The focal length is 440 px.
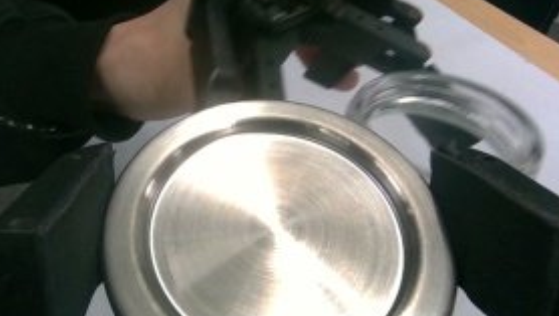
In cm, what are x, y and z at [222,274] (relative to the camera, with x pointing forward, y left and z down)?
(7.7, 1.0, 2.0)

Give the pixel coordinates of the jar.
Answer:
(451, 109)

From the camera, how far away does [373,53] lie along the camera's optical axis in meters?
0.207

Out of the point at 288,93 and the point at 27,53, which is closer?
the point at 27,53

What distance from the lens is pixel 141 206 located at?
80mm

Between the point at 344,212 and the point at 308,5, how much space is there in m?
0.115

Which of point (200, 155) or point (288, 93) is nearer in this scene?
point (200, 155)

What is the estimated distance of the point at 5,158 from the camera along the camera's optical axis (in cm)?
28.5

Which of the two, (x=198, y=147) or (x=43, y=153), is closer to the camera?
(x=198, y=147)

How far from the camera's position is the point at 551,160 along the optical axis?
0.397 meters

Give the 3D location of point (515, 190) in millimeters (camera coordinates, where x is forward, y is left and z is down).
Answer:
(80, -40, 5)

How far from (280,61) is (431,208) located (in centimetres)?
10.6

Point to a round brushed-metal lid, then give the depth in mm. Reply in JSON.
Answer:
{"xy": [274, 240], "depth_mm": 81}

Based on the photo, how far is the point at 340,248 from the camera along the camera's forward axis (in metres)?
0.082

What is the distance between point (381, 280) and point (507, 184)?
0.028 meters

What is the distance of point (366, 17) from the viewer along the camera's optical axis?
198mm

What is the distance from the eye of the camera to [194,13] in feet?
0.554

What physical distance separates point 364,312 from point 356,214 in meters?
0.018

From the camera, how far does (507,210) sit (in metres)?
0.078
